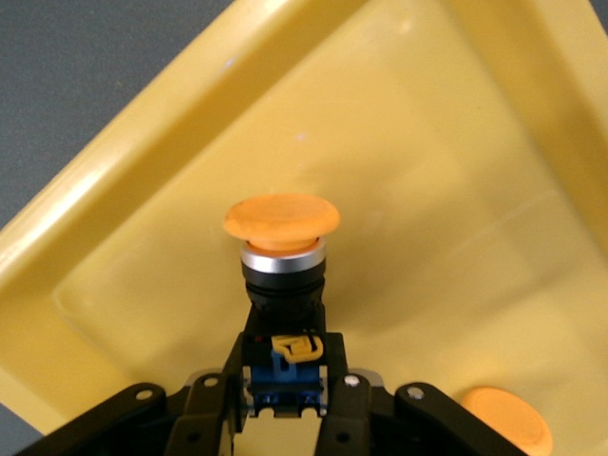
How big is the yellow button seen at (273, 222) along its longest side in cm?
Around 3.5 centimeters.

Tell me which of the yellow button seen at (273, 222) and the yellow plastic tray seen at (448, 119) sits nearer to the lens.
The yellow button.

